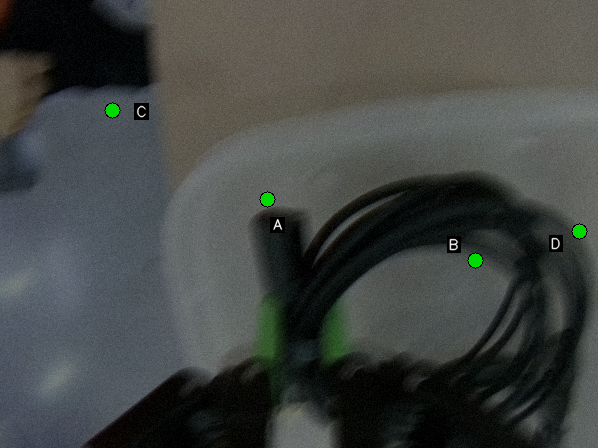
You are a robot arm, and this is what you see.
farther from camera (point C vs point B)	Point C.
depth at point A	9 inches.
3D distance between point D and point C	53 inches.
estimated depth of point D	8 inches.
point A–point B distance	5 inches.
